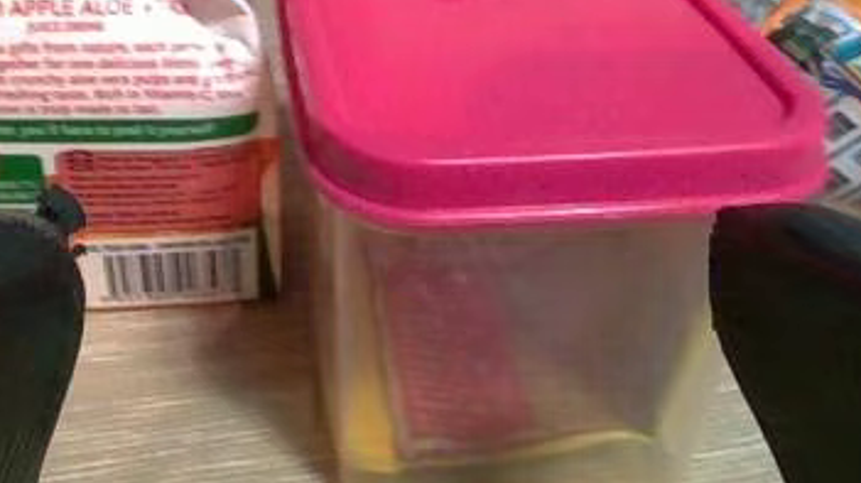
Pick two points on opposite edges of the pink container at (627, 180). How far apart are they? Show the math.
True span ≈ 5.9 cm
Endpoints: (319, 215), (822, 159)
Span in pixels = √((822 - 319)² + (215 - 159)²) = 506 px
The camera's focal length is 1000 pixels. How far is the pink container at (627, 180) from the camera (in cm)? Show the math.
Depth = focal length · true span / span in pixels = 1000 · 5.9 / 506 = 11.7 cm
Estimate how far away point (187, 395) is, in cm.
16.3
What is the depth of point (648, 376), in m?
0.13
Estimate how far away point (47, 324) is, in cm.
8.9
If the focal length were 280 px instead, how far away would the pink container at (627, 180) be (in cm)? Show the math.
Depth = focal length · true span / span in pixels = 280 · 5.9 / 506 = 3.3 cm
